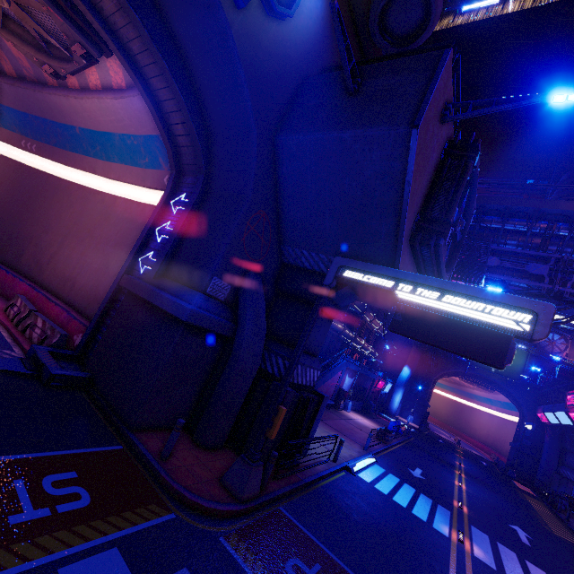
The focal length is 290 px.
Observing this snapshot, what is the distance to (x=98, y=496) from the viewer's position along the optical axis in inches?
231

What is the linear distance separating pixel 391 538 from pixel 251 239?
11182mm

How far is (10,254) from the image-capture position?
17.5 meters

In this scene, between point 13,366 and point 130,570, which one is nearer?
point 130,570

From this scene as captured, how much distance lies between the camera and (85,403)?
913cm

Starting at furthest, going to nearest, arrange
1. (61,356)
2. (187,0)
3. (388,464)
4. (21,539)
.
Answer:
(388,464) > (61,356) > (187,0) > (21,539)

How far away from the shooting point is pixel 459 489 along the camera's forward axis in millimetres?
19766

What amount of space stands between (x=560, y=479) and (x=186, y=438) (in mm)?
51518

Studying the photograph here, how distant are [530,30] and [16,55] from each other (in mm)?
78158

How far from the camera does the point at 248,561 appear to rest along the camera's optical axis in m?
5.96

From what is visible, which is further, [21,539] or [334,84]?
[334,84]

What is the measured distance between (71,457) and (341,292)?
9.64 metres

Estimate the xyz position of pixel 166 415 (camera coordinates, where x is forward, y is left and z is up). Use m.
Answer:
(9.26, 3.89, -4.15)

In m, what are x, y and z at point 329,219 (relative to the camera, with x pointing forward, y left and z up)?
(10.24, -1.52, 2.42)

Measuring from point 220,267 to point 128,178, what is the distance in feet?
32.0

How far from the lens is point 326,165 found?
9.54 metres

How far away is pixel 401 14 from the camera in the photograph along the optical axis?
11.0 metres

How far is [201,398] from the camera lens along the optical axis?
401 inches

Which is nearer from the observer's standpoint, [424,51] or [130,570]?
[130,570]

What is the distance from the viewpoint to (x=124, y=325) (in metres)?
10.4

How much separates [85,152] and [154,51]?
11058 millimetres

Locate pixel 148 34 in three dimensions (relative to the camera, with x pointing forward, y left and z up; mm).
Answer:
(8789, 4243, 7732)

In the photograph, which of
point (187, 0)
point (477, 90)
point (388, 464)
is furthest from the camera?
point (477, 90)
